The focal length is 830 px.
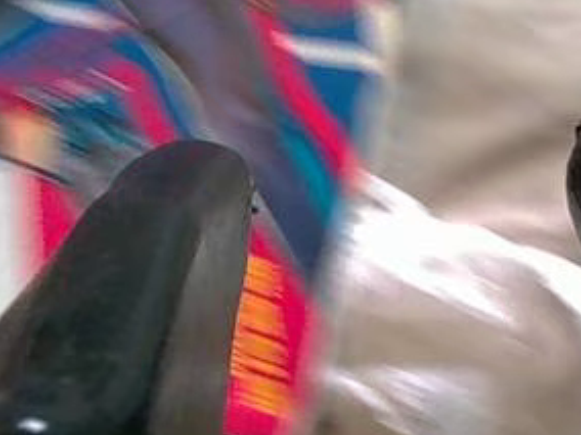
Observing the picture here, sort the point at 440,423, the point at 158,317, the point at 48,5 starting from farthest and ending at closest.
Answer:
the point at 48,5, the point at 440,423, the point at 158,317

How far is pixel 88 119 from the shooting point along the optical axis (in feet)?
0.542

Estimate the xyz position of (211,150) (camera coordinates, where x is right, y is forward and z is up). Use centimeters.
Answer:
(-0.9, 9.4, 0.7)

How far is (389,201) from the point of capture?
0.155 meters

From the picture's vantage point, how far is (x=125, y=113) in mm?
163

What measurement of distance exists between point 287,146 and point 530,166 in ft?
0.155

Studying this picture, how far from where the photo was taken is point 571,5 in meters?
0.162

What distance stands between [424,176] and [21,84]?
0.081 meters

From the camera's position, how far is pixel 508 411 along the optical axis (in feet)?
0.481

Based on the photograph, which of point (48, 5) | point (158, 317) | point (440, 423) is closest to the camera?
point (158, 317)

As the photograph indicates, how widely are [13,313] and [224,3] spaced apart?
10.5cm

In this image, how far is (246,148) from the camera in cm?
15.7

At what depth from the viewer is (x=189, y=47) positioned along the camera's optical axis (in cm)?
16.1

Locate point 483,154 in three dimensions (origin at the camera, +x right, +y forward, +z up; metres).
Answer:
(0.038, 0.158, 0.012)

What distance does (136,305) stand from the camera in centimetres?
6.4

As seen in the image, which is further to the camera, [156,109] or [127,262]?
[156,109]

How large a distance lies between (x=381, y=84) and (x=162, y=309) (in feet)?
0.333

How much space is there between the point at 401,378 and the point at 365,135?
0.150 feet

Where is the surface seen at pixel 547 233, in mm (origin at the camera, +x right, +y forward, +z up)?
(49, 152, -3)

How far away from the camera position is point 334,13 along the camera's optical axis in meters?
0.155
